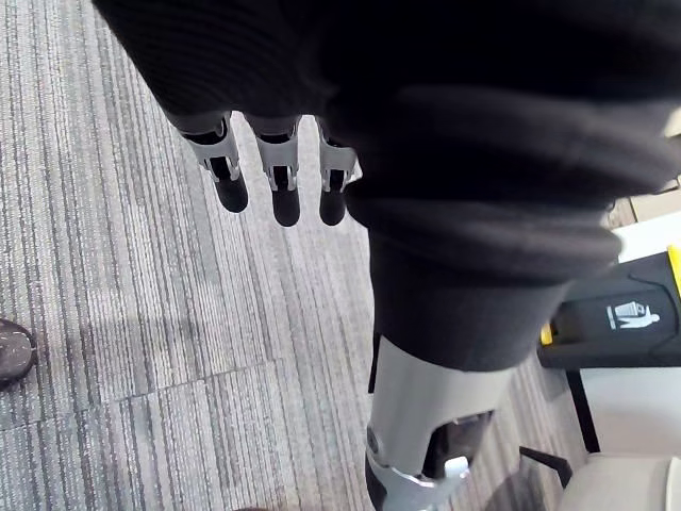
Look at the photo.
How much distance separates the camera from the black trash can located at (591, 335)?
Answer: 101.3 centimetres
If I'm looking through this camera, how far away is pixel (533, 100)?
Answer: 4.7 centimetres
How big is the depth gap between pixel (564, 343) and pixel (599, 121)?
Answer: 102.1 centimetres
